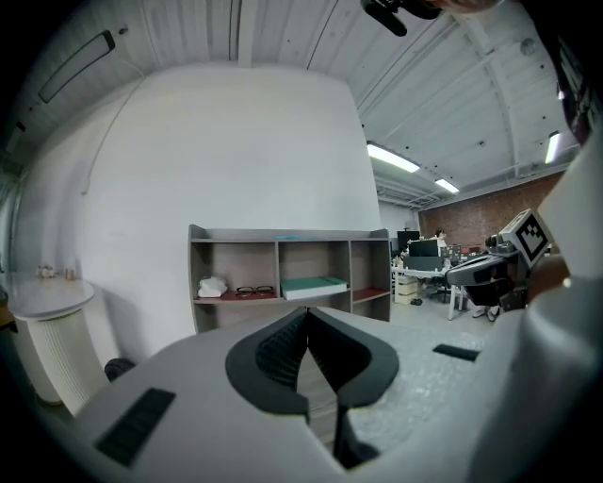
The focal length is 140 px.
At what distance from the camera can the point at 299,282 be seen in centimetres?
57.6

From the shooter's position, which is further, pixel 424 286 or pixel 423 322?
pixel 424 286

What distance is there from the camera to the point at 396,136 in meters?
1.68

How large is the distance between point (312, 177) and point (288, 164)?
139mm

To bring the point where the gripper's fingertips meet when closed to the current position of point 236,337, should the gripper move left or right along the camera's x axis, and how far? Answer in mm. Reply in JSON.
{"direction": "left", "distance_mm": 41}

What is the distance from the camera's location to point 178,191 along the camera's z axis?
504 millimetres

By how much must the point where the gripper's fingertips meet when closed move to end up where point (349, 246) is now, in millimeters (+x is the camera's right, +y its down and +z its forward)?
(184, -24, 477)

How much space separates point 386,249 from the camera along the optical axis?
2.198 feet

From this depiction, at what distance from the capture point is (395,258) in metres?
2.85

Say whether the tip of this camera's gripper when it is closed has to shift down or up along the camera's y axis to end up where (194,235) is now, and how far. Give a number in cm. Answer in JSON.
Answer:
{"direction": "up", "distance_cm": 6.9}

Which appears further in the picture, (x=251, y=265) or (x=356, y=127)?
(x=356, y=127)

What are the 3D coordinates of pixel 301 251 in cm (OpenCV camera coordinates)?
(-0.9, 5.5, 65.6)

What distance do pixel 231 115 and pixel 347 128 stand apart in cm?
75.8

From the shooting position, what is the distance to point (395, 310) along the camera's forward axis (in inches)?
90.04

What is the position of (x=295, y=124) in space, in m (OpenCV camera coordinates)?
(-0.051, -0.690, 0.709)

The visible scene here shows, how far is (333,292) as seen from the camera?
506 mm

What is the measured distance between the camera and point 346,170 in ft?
2.56

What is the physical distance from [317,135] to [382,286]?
94.9 cm

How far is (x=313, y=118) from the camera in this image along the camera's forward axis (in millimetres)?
752

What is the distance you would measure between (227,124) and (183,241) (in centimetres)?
64.9

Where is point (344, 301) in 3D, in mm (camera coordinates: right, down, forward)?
(185, 283, 607)

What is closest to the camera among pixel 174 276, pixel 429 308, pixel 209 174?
pixel 174 276

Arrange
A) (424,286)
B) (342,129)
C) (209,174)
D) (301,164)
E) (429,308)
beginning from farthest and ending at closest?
(424,286)
(429,308)
(342,129)
(301,164)
(209,174)

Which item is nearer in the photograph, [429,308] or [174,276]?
[174,276]

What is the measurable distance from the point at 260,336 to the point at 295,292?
423mm

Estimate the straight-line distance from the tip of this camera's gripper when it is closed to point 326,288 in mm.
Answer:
414

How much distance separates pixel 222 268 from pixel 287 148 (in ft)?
2.21
